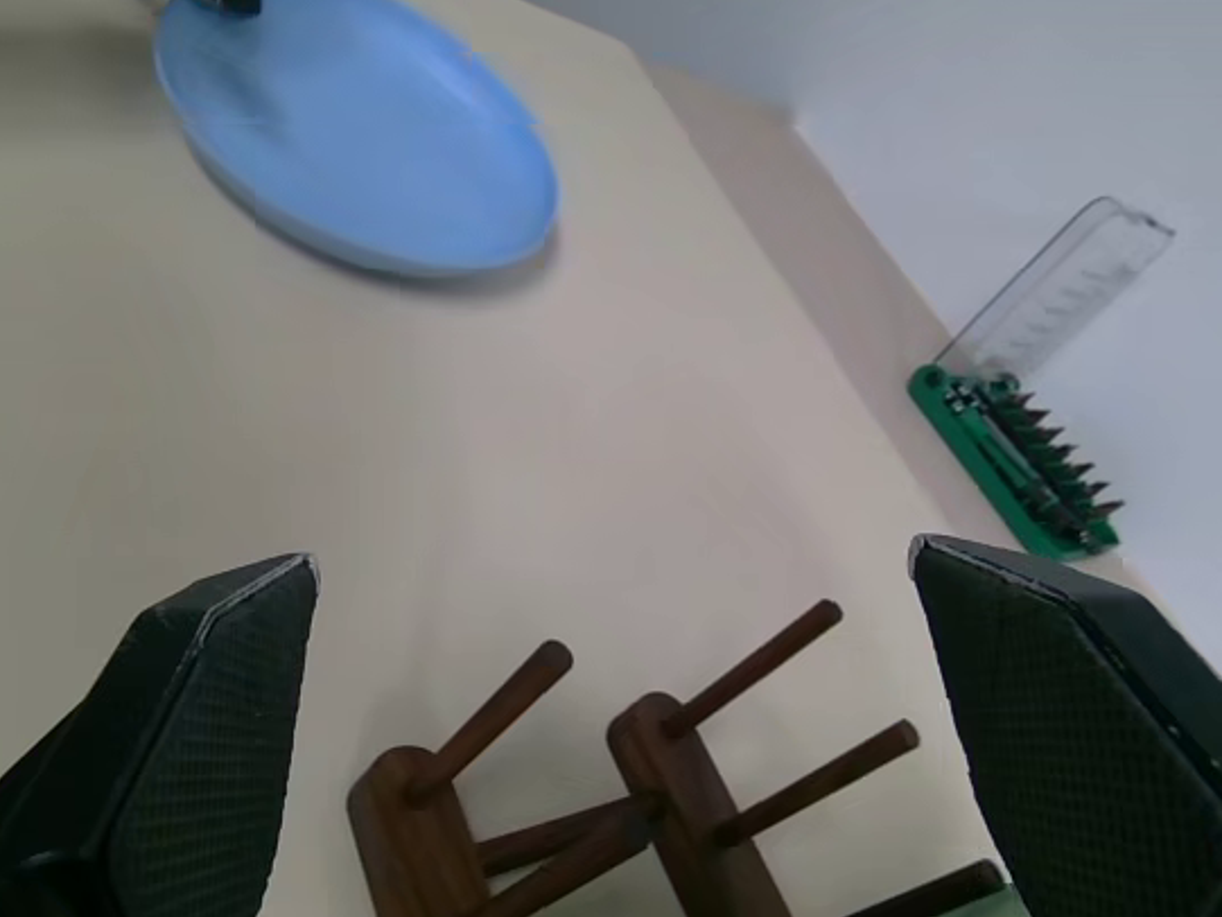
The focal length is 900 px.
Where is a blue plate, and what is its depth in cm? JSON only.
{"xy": [396, 109], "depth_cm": 44.5}
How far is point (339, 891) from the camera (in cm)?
21.9
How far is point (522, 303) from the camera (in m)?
0.406
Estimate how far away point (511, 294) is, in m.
0.407
